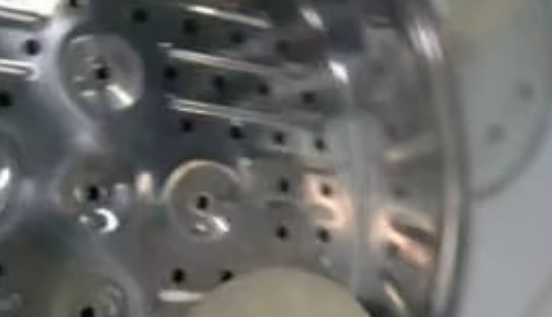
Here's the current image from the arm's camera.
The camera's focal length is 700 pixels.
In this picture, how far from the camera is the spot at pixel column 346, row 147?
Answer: about 34.3 cm
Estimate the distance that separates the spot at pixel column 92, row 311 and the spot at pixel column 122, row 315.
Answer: about 1.3 cm
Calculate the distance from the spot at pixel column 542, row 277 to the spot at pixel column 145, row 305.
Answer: about 45.0 cm
